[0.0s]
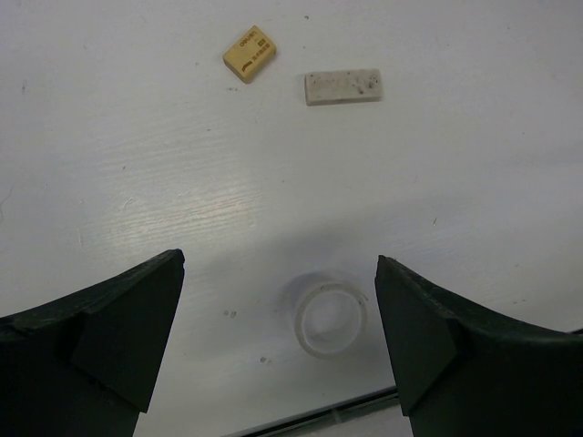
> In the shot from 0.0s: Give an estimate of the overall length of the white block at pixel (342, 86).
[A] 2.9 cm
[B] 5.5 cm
B
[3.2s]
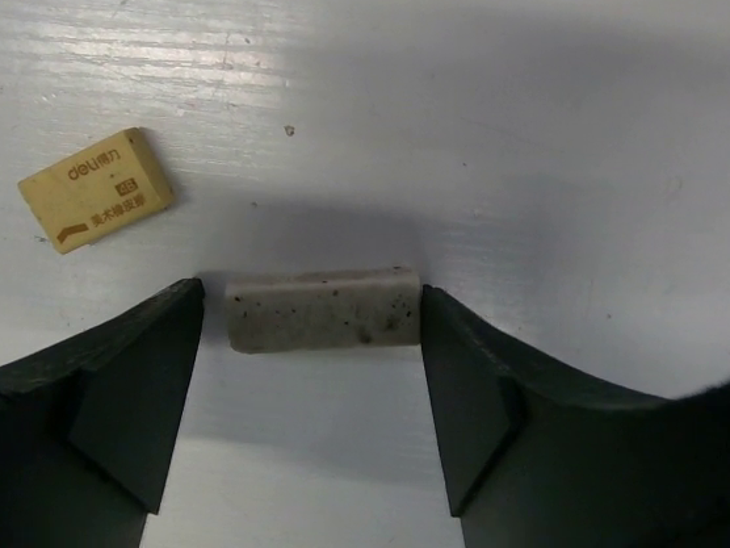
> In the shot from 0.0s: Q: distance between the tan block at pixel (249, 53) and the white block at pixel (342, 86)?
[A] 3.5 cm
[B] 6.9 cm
B
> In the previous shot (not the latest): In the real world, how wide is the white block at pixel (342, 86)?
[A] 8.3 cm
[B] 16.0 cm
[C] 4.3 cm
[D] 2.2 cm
D
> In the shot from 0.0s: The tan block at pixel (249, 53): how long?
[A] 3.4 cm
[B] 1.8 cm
A
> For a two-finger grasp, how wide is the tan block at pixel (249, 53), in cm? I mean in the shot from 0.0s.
2.3 cm
